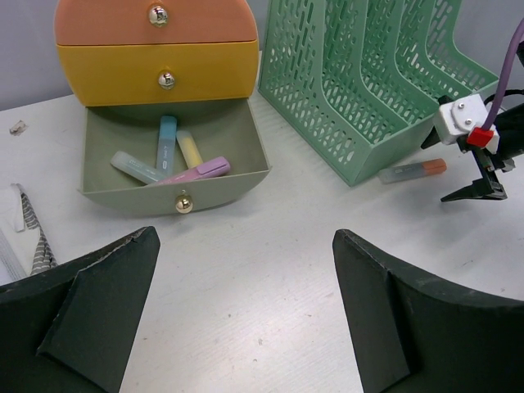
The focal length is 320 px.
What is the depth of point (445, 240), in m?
0.46
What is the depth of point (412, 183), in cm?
50.9
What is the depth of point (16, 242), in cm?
39.0
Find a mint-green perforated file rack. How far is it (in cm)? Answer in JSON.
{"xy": [357, 71], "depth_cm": 48.7}
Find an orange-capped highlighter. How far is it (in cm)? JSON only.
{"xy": [435, 167], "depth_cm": 51.2}
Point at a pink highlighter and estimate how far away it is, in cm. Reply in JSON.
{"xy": [217, 167], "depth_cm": 42.3}
